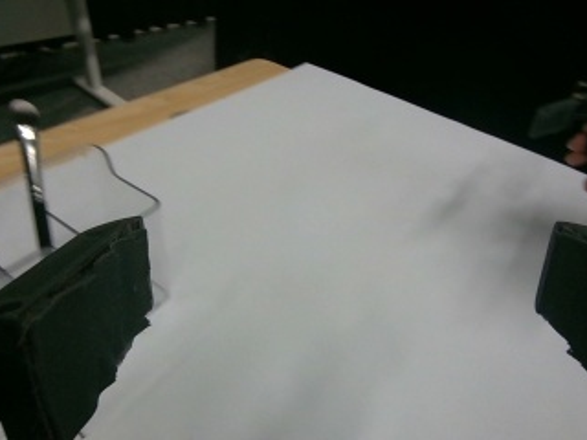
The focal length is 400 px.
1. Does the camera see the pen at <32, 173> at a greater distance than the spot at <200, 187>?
No.
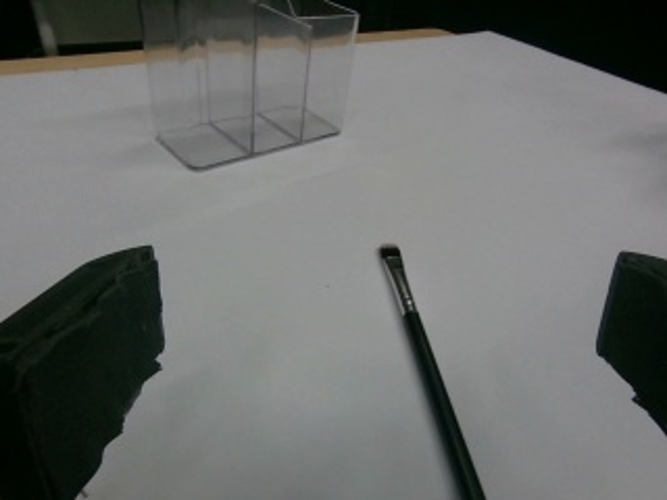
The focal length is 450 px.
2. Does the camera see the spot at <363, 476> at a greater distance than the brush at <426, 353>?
No.
